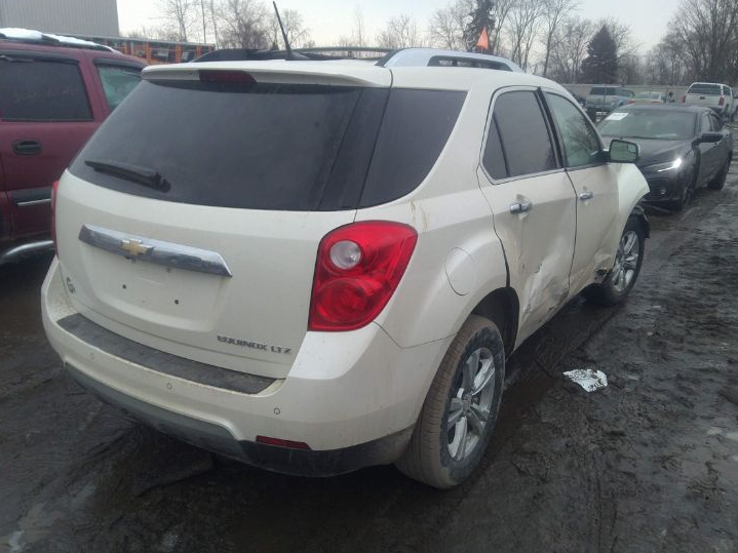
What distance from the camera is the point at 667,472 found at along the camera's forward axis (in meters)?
3.02

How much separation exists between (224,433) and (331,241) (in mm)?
778

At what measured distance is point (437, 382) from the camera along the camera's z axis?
251cm

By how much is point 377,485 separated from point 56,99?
13.6 feet

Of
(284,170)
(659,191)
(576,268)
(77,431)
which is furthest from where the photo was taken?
(659,191)

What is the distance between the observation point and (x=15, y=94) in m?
4.83

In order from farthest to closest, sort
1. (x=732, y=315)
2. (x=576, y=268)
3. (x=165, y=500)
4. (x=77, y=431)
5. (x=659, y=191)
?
(x=659, y=191), (x=732, y=315), (x=576, y=268), (x=77, y=431), (x=165, y=500)

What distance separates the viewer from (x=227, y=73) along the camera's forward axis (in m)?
2.53

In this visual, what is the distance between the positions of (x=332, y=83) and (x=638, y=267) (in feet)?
13.6

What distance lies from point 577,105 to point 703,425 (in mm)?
2208

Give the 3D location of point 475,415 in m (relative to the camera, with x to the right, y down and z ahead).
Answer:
(0.48, 0.63, 2.88)

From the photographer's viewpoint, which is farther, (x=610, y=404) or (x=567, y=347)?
(x=567, y=347)

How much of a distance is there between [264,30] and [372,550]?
3114 cm

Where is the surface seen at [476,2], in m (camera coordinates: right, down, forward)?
(10.41, -26.51, 62.02)

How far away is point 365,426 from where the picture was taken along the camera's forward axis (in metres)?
2.21

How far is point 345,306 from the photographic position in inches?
83.9

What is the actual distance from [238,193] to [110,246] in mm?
590

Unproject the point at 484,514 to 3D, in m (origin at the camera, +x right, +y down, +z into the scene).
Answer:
(0.49, 1.01, 2.70)

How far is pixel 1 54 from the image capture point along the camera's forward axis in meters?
4.79

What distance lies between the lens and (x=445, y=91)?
2.72 meters

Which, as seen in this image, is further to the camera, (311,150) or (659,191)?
(659,191)

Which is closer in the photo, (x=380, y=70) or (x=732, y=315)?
(x=380, y=70)

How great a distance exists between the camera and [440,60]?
10.5 ft
